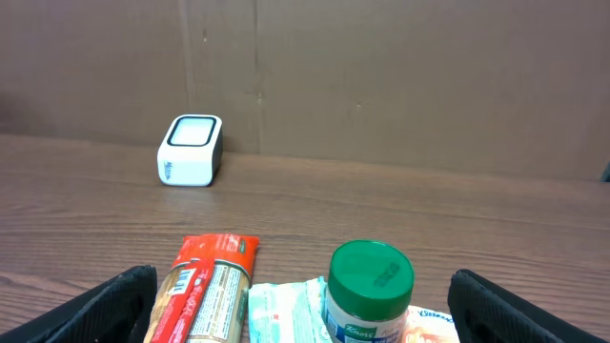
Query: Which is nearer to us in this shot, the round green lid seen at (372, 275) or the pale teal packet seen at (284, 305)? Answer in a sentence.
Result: The nearer to the camera, of the round green lid seen at (372, 275) and the pale teal packet seen at (284, 305), is the round green lid.
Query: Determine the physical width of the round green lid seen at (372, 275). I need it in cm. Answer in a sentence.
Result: The span of the round green lid seen at (372, 275) from edge to edge is 6.2 centimetres.
